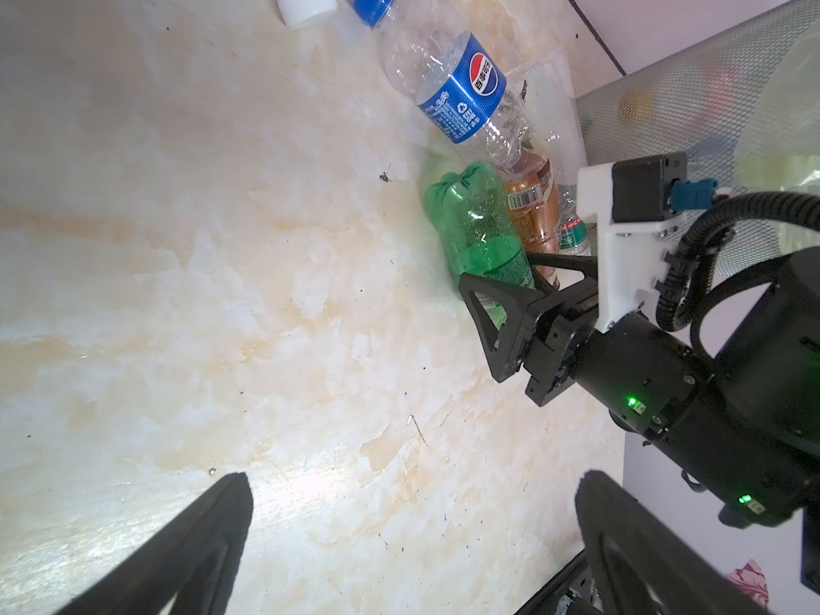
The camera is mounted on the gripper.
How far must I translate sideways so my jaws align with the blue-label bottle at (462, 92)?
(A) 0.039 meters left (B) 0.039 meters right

B

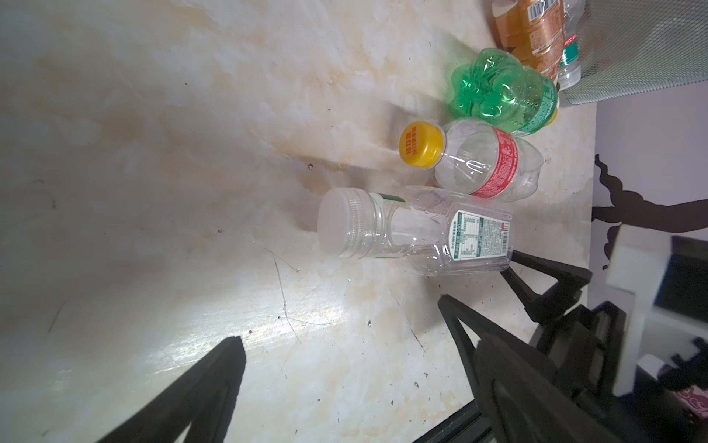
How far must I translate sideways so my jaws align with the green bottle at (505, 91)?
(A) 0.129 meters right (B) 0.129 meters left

A

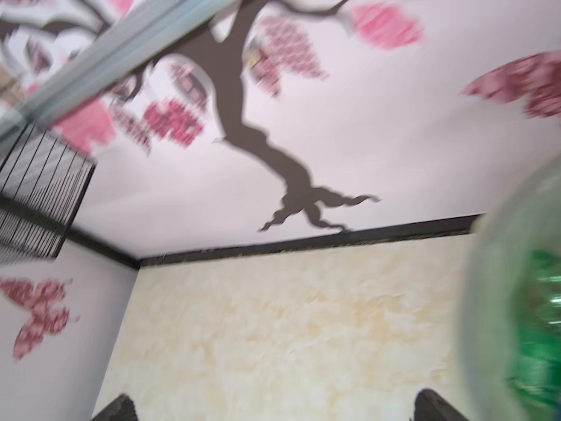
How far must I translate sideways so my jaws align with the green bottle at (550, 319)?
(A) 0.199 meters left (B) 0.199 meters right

B

